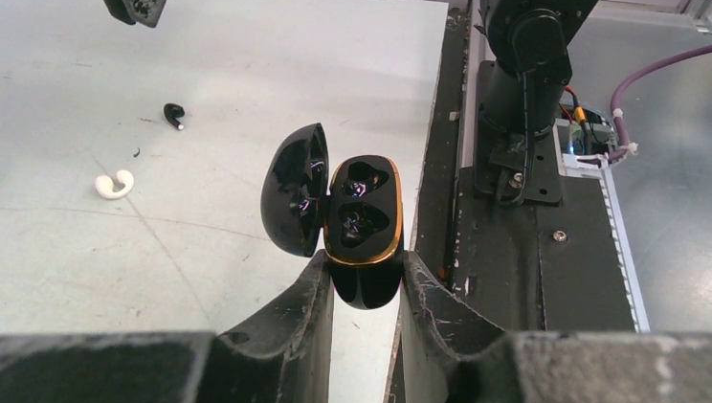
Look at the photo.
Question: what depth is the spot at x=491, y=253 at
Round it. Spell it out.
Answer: Twenty-nine centimetres.

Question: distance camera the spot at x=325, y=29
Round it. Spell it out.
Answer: Fifty-two centimetres.

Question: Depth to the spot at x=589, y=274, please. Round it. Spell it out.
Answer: Twenty-eight centimetres.

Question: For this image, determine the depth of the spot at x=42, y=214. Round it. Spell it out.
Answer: Thirty-three centimetres.

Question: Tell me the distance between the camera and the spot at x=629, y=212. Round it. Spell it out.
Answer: Thirty-two centimetres.

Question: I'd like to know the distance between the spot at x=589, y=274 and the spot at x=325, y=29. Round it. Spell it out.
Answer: Forty-one centimetres.

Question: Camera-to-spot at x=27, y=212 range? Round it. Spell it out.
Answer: Thirty-three centimetres.

